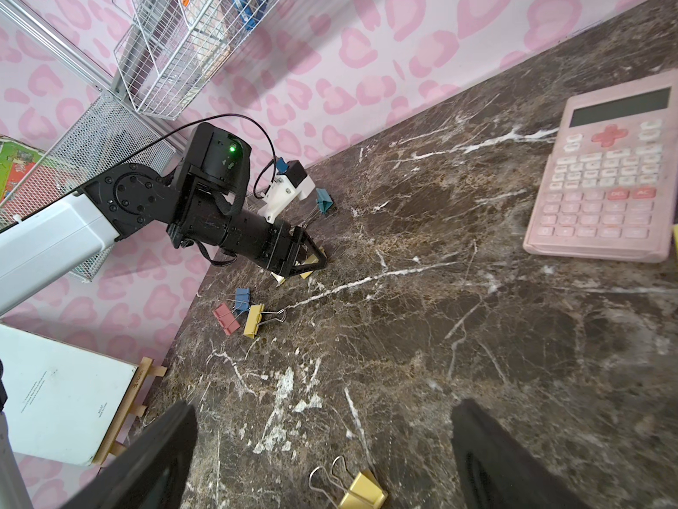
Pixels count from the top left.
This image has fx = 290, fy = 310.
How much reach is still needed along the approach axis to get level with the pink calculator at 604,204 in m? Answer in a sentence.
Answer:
For the fingertips to be even with the pink calculator, the arm must advance 0.155 m.
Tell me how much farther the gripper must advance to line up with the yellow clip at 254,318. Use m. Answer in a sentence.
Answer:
Depth-wise, along the approach, the yellow clip at 254,318 lies in front of the fingers by 0.327 m.
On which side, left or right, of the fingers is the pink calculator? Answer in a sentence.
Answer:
To line up with the pink calculator, the gripper must shift right.
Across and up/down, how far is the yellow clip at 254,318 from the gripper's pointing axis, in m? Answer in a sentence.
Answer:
Aligning the claw with the yellow clip at 254,318 in the gripper's frame takes 0.111 m left and 0.220 m down.
